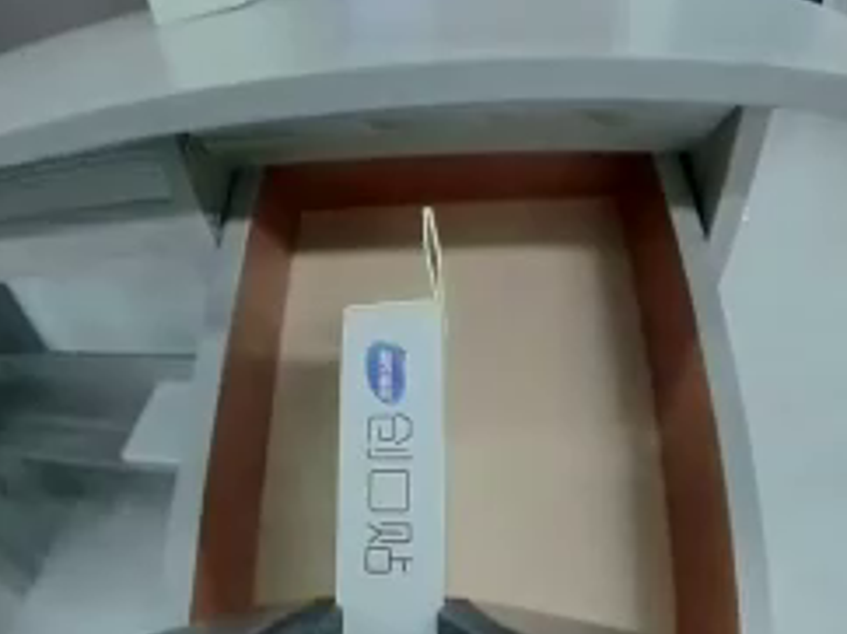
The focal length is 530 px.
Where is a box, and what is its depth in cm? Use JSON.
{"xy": [393, 341], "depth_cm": 11.6}
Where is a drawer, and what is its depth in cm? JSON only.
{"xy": [596, 436], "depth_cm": 20.7}
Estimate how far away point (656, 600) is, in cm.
17.4
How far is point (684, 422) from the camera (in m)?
0.18
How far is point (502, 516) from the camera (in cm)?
19.8
